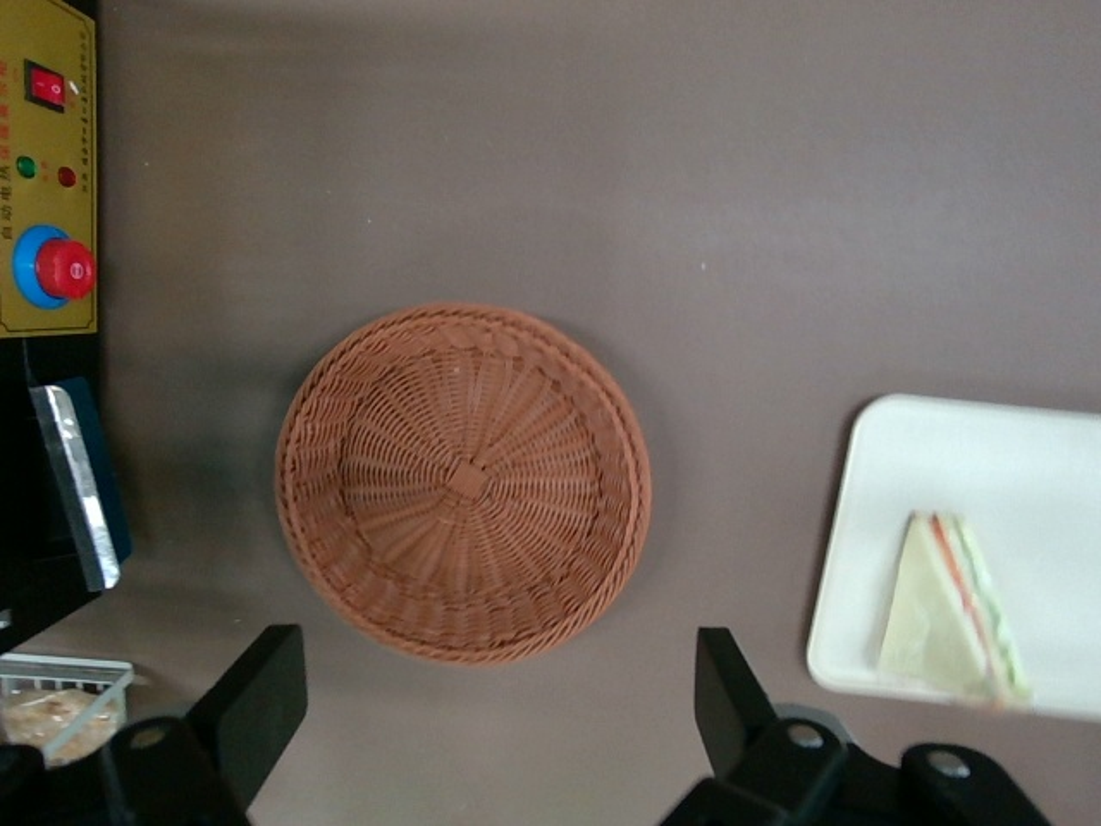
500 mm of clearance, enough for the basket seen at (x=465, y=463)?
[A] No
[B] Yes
B
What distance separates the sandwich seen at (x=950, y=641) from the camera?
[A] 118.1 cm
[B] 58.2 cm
B
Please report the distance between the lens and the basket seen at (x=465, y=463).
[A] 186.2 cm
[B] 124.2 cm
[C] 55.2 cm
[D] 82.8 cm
C
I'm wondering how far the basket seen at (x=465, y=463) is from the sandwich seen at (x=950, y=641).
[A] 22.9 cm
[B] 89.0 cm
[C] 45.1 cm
C
